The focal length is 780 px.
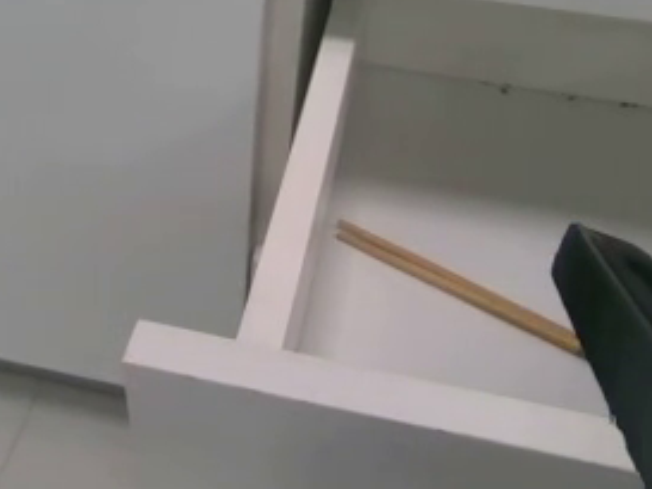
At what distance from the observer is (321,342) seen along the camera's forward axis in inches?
17.81

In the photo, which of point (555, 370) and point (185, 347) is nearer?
point (185, 347)

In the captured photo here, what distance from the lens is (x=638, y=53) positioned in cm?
60.4

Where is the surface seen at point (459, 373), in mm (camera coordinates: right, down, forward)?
(73, 73, 451)

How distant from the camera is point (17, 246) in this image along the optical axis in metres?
0.566

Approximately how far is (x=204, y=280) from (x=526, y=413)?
14.05 inches

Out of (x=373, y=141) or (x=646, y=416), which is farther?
(x=373, y=141)

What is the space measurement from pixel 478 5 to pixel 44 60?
312mm

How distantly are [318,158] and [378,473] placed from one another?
150 millimetres

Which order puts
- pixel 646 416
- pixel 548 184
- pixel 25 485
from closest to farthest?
pixel 646 416 < pixel 548 184 < pixel 25 485

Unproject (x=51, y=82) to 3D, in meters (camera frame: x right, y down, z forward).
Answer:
(-0.165, -0.098, 0.456)

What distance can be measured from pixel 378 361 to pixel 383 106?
229 mm

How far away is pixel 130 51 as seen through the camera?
17.15 inches

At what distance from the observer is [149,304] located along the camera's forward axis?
58.9 cm

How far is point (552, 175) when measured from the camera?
22.64 inches

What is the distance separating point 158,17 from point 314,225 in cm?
16.1

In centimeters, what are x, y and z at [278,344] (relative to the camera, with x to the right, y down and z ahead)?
(-1.8, 3.5, 27.3)

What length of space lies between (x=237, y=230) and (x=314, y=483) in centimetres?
27.9

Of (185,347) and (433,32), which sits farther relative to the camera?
(433,32)

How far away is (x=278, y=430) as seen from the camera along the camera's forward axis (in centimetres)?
24.6

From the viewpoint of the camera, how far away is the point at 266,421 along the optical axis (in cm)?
24.4

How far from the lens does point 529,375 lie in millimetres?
457

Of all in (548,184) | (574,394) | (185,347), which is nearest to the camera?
(185,347)
